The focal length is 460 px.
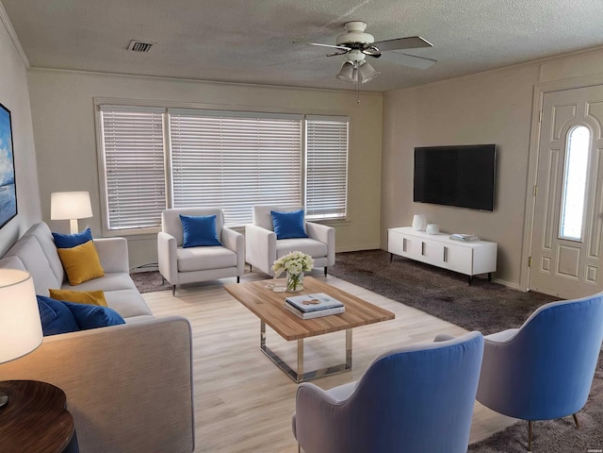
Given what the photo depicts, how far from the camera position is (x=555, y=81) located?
473 cm

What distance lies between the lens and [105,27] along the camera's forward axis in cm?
360

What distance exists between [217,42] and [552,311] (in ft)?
11.2

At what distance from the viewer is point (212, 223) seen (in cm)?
555

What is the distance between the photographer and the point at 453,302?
15.5 feet

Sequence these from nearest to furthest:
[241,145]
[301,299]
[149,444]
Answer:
[149,444] → [301,299] → [241,145]

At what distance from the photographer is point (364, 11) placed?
3205 mm

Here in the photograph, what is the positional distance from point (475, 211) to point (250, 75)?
3.33m

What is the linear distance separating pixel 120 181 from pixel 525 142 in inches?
192

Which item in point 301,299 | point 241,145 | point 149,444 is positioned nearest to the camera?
point 149,444

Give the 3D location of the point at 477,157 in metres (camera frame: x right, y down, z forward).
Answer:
(2.19, -0.86, 5.68)

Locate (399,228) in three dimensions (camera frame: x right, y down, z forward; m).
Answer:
(1.42, 0.03, 6.65)

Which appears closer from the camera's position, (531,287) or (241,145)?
(531,287)

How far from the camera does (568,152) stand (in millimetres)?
4664

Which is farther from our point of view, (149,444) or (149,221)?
(149,221)

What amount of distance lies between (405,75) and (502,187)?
1810mm

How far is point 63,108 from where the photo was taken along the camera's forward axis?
5391 mm

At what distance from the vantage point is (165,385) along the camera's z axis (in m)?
2.14

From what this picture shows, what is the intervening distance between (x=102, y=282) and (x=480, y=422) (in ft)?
10.0

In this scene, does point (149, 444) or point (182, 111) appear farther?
point (182, 111)

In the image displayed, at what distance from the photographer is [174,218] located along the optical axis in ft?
18.1

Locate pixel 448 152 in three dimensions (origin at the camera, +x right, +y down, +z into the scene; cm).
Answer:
(197, -99, 608)

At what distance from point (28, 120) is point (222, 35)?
102 inches
